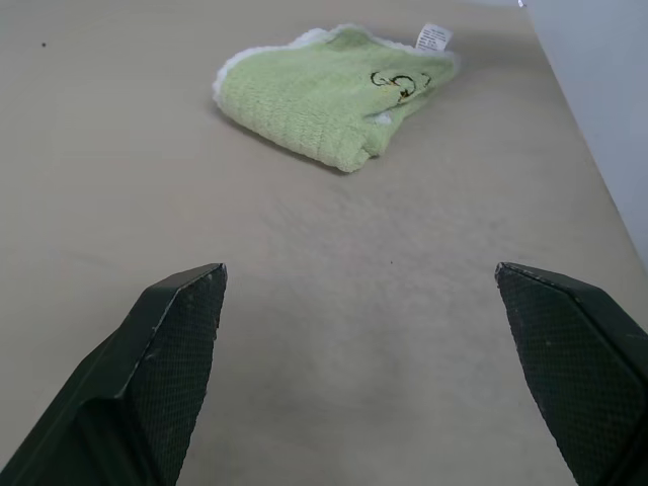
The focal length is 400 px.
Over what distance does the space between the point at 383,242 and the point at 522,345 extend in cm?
12.4

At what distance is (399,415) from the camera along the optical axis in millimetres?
150

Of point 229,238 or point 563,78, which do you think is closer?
point 229,238

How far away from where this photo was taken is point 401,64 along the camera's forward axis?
308mm

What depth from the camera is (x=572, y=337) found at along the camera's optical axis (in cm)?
7.2

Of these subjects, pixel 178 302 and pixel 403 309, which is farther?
pixel 403 309

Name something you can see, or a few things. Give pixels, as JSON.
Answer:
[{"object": "white tag", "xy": [433, 37]}]

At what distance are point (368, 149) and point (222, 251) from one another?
0.12 m

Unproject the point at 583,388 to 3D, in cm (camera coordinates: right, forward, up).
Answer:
(4.6, 6.9, -2.5)

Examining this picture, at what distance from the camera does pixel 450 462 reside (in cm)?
13.9

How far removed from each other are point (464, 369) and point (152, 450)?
0.444ft

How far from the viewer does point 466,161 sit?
0.885 ft

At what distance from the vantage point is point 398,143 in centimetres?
27.6

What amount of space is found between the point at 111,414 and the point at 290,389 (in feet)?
0.33

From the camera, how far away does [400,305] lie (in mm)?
185

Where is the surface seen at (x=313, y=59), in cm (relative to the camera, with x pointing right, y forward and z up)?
(-0.8, 29.0, 13.6)

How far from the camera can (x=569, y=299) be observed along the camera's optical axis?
0.07 m

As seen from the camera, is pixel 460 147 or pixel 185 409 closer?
pixel 185 409
